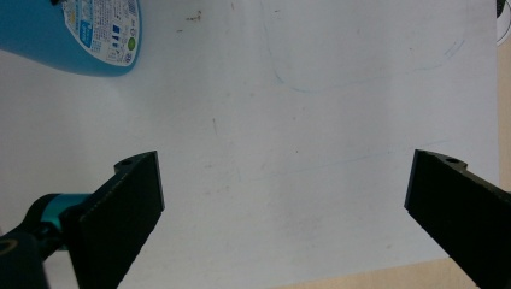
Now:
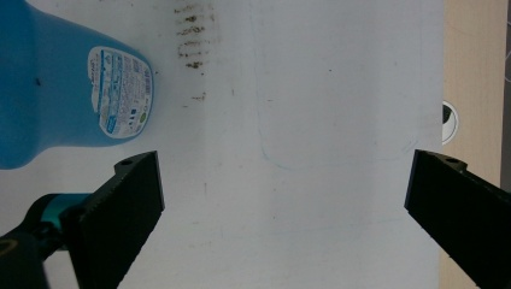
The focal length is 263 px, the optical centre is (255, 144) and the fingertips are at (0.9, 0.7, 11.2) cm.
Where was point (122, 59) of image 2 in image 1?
out of view
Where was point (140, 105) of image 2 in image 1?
[124, 24]
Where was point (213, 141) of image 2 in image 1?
[217, 68]
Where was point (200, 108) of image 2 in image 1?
[197, 31]
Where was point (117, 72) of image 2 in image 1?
out of view
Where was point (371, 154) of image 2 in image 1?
[407, 64]
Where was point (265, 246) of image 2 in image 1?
[290, 185]
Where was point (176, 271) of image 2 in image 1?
[194, 223]
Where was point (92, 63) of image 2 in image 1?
out of view
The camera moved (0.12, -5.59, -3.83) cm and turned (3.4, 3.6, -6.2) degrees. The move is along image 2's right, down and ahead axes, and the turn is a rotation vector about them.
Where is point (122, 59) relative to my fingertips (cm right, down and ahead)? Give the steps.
Match in image 1: out of view, so can't triangulate
Estimated depth ≈ 19.8 cm
Right of the camera = (x - centre x) * depth / focal length = (122 - 255) * 19.8 / 263 = -10.0 cm
Down from the camera = (y - centre y) * depth / focal length = (59 - 144) * 19.8 / 263 = -6.4 cm
From the fingertips = (right, down, depth) - fingertips = (-10.0, -6.4, 19.8) - (0.9, 0.7, 11.2) = (-10.9, -7.1, 8.6) cm
If I closed now, would that point be between the fingertips? no
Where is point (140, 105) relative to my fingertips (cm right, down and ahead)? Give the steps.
Match in image 1: (124, 24)
Lens distortion: small
Corrected for the turn = (124, 24) rotated by (-3.4, -3.6, 6.2) degrees = (120, 25)
Disparity in y = 25 - 105 = -80 px
Pixels from centre = 25 - 144 = -119 px
Depth = (focal length * move down - pixels from centre * move ahead) / disparity = (263 * (-5.59) - (-119) * (-3.83)) / (-80) = (-1470.17 - 455.77) / (-80) = -1925.94 / (-80) = 24.1 cm
Right of the camera = (x - centre x) * depth / focal length = (140 - 255) * 24.1 / 263 = -10.5 cm
Down from the camera = (y - centre y) * depth / focal length = (105 - 144) * 24.1 / 263 = -3.6 cm
From the fingertips = (right, down, depth) - fingertips = (-10.5, -3.6, 24.1) - (0.9, 0.7, 11.2) = (-11.4, -4.3, 12.9) cm
If I closed now, would that point be between the fingertips? no
